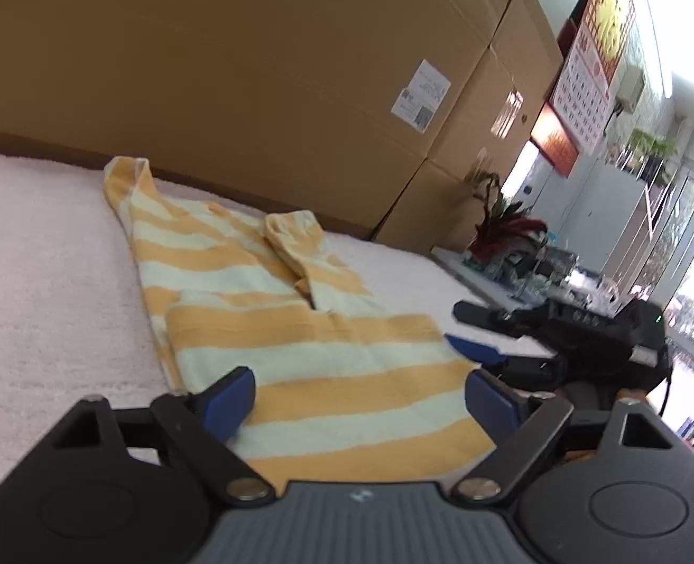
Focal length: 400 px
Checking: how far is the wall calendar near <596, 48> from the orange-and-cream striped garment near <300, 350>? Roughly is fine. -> 43 inches or so.
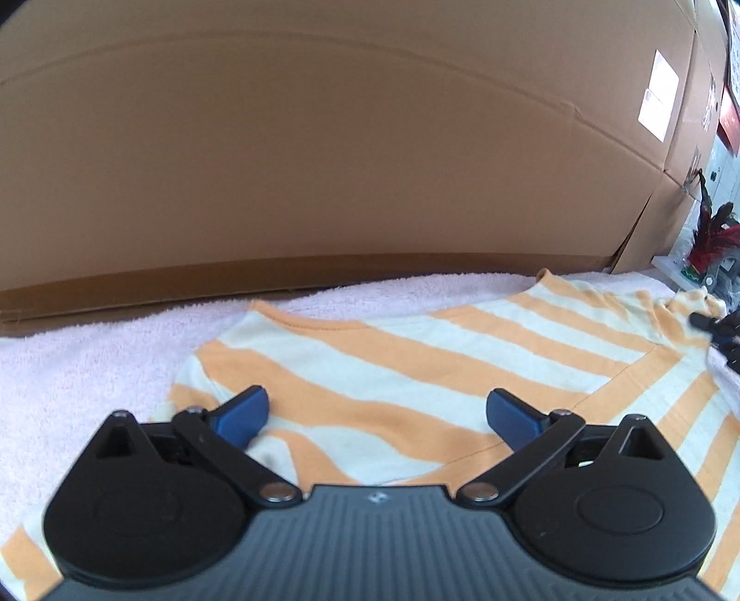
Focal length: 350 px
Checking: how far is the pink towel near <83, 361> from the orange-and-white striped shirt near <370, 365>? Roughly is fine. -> 6 inches or so.
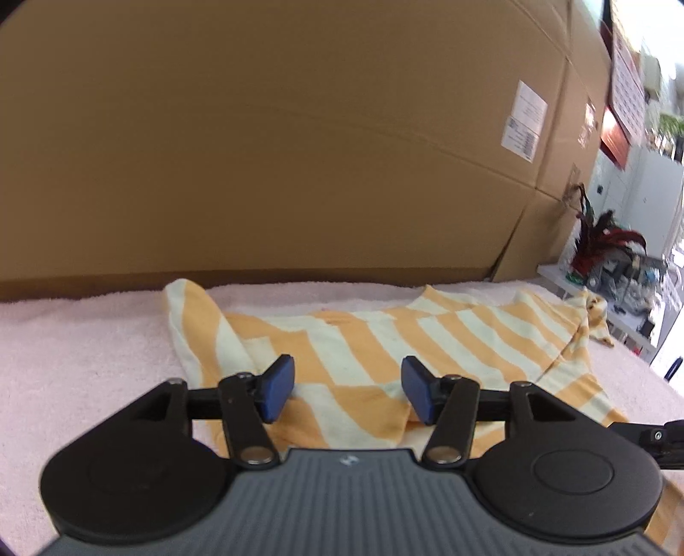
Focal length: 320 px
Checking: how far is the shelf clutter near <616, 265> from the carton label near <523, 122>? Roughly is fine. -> 16 inches or so.
